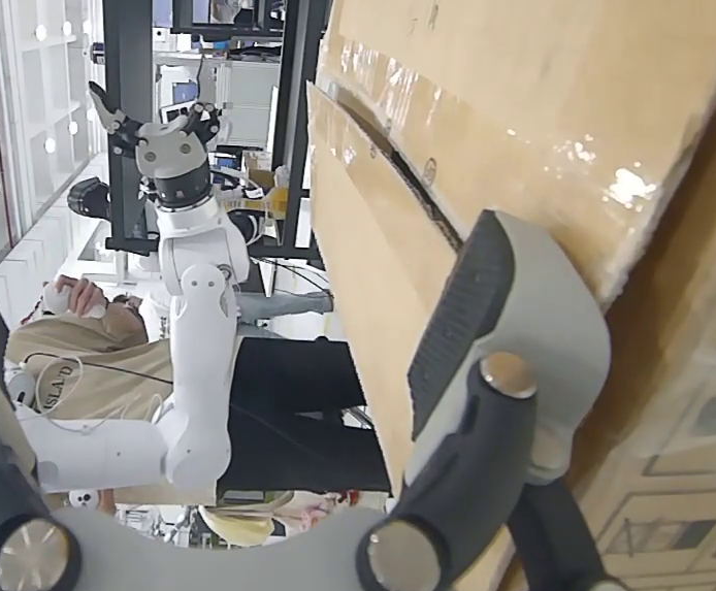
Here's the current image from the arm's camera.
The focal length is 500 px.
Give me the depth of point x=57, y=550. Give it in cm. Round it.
5 centimeters

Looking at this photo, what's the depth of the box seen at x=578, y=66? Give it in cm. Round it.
10 centimeters

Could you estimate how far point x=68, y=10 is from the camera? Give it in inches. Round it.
188 inches

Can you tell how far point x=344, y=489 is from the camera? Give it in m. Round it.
1.20 meters

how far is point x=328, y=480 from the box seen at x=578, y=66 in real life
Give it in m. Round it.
1.17 meters

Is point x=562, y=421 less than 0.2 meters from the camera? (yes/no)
yes

